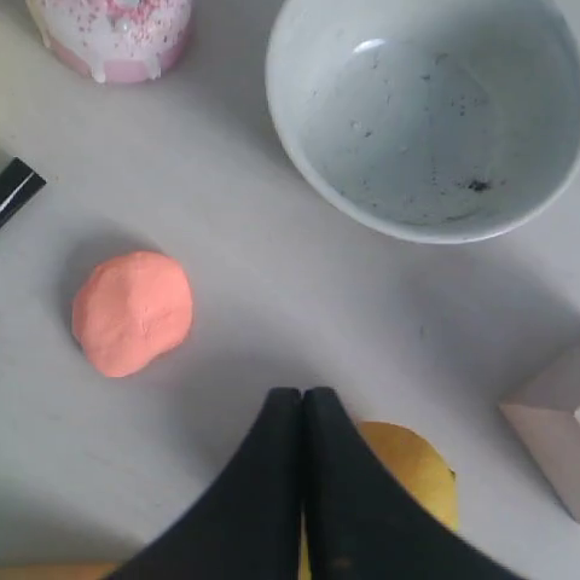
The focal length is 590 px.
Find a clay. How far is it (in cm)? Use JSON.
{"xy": [133, 308], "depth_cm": 23.8}
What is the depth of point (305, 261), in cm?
26.7
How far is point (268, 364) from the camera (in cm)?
25.7
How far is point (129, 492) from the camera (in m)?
0.24
